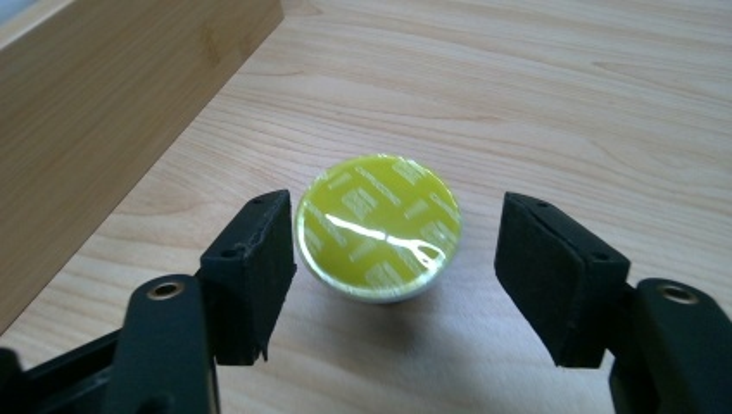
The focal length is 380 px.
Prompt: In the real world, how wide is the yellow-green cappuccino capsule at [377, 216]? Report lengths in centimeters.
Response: 5.0 centimeters

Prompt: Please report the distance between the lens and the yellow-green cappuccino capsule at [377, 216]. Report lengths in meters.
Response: 0.118 meters

